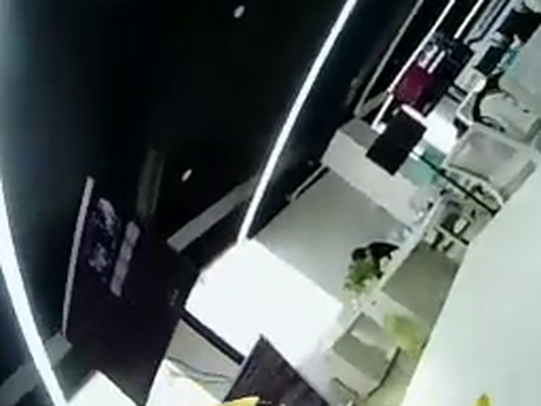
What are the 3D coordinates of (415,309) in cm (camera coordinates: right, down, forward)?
(132.2, 100.7, 392.5)

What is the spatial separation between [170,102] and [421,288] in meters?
2.86

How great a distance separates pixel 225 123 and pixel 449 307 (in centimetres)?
298.8

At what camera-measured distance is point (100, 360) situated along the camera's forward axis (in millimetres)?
1167

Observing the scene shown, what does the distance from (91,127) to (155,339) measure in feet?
6.34

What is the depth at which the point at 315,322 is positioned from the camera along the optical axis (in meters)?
4.99

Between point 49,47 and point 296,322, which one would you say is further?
point 296,322

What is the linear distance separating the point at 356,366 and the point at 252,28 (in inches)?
134.72

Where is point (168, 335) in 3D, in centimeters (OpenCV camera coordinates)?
(-25.4, 30.1, 100.5)

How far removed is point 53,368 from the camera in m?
3.19

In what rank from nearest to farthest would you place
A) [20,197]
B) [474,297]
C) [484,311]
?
[484,311] < [474,297] < [20,197]

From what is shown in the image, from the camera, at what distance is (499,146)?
2244 millimetres

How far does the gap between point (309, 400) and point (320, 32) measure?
355.0 centimetres

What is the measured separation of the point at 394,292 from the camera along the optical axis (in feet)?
13.26

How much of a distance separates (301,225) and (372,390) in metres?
2.08

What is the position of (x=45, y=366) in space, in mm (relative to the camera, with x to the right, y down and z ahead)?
(-1759, 1148, 2870)

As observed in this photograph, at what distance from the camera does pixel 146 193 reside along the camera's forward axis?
3515mm

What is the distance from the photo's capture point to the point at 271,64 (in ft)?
12.06

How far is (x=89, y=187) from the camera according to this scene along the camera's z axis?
3.150 ft

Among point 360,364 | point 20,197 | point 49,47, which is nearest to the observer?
point 49,47

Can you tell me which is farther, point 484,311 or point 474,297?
point 474,297

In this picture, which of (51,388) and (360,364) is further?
(360,364)

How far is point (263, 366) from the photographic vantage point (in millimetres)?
1011
